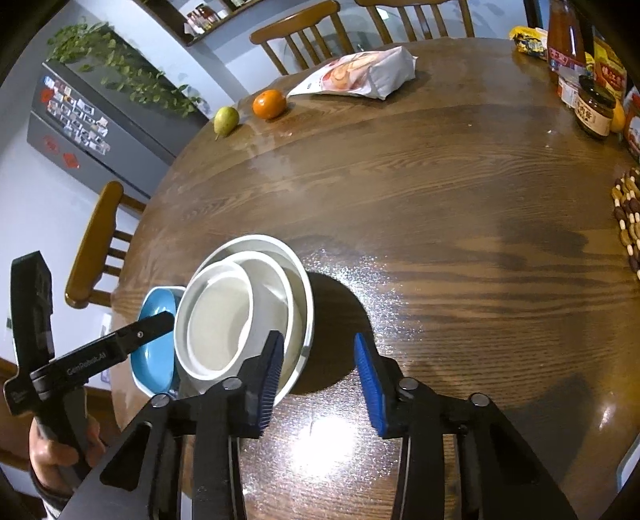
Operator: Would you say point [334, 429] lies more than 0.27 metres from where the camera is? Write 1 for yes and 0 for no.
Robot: 0
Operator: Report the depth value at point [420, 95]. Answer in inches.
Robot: Roughly 10.0 inches
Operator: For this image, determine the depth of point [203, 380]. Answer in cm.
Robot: Roughly 14.6 centimetres
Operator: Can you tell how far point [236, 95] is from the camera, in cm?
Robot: Roughly 113.8 centimetres
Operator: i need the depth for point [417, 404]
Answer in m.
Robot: Roughly 0.068 metres
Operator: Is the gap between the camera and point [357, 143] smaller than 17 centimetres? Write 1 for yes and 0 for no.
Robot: 0
